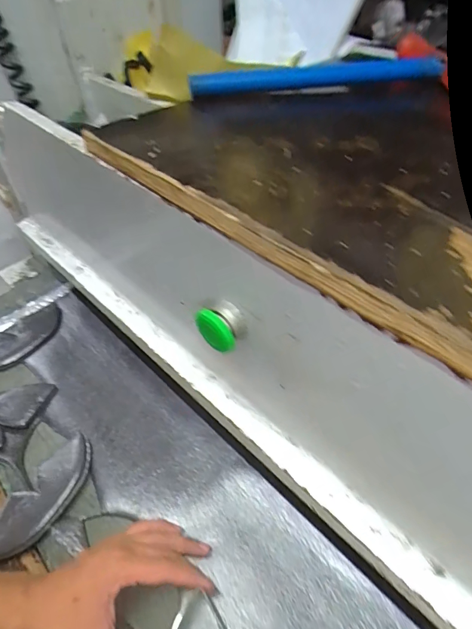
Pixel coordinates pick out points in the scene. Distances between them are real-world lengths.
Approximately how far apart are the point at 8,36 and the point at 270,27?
1.208ft

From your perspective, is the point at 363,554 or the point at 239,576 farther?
the point at 239,576

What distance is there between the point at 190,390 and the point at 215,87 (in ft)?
1.012

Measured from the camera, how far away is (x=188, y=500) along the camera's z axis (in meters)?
0.424

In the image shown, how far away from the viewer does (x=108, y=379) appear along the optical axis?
21.15 inches

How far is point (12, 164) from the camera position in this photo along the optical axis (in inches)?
23.50

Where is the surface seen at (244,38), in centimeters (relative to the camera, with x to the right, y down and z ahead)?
(1.3, -43.9, 62.4)

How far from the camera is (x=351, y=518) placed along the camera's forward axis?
32.0 centimetres

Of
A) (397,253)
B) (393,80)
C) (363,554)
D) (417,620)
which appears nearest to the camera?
(397,253)

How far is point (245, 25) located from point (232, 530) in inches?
27.64

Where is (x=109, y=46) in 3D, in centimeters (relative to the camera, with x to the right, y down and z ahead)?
(-19.9, -42.0, 61.5)

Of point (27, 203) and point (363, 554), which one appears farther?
point (27, 203)

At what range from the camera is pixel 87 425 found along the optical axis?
0.493 metres

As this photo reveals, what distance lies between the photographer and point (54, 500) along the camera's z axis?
0.426 meters

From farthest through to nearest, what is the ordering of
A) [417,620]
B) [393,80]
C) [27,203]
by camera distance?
[27,203] → [393,80] → [417,620]

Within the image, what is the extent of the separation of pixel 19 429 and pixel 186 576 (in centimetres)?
28.4

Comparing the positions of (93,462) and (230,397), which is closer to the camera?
(230,397)

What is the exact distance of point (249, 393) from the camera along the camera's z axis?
393 mm

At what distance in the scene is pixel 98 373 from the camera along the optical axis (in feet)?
1.804

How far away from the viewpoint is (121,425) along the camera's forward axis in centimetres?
48.9

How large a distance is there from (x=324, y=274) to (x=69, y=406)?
43.0 cm

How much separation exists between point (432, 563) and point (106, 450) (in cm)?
34.8

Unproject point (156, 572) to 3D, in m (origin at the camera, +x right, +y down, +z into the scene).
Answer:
(-0.067, 0.218, 0.333)
